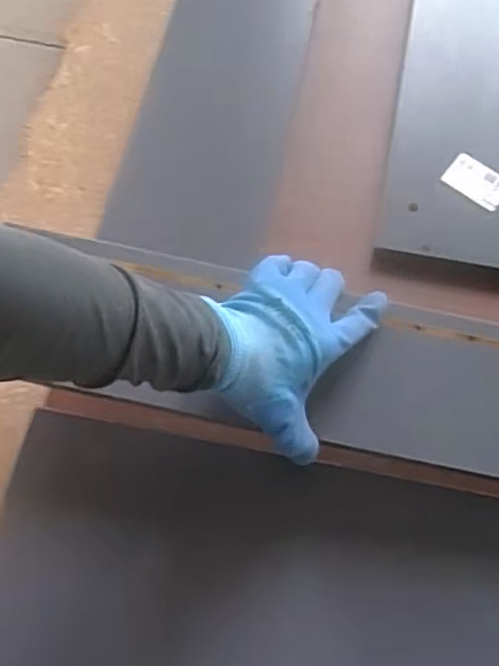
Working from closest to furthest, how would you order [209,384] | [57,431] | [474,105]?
[209,384] < [57,431] < [474,105]

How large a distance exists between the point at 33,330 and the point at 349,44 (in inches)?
22.11

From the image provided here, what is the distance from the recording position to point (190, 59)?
76.3 centimetres

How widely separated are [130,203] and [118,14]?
0.874 feet

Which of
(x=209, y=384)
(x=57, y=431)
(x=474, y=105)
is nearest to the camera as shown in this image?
(x=209, y=384)

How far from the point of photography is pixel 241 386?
44.0 cm

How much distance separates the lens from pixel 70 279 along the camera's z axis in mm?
345

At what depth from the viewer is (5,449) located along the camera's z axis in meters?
0.64

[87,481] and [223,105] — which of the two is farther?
[223,105]

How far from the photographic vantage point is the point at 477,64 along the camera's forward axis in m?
0.72

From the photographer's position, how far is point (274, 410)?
18.45 inches

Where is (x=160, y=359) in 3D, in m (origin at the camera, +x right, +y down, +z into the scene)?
(-0.051, 0.015, 0.395)

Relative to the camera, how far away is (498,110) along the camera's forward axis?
697 millimetres

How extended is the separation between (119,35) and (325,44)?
0.24m

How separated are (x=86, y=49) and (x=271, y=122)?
0.24 meters

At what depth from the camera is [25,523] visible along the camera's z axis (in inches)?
24.49

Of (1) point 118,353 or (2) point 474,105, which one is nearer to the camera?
(1) point 118,353

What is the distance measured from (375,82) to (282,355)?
1.325 feet

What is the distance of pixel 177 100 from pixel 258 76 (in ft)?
0.31

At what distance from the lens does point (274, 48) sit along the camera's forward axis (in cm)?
75.1

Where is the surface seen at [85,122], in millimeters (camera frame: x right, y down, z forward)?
(-182, -235, 751)

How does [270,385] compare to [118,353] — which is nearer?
[118,353]

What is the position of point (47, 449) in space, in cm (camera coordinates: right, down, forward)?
(-17.2, 9.8, 60.8)
